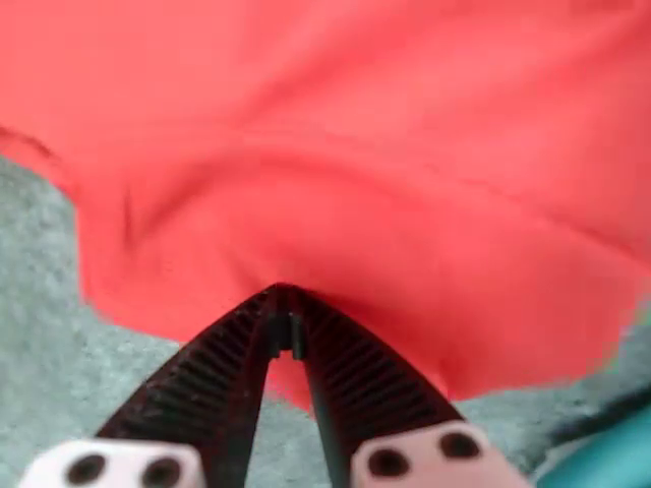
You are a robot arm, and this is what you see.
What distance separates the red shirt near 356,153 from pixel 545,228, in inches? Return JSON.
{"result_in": 2.0}
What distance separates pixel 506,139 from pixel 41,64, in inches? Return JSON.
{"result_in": 4.4}
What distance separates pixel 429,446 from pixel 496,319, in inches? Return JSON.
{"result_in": 2.4}
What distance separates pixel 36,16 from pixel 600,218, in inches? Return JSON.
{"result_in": 5.5}
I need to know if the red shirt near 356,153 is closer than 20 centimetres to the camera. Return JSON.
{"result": true}
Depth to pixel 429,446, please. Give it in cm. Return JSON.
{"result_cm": 7.5}
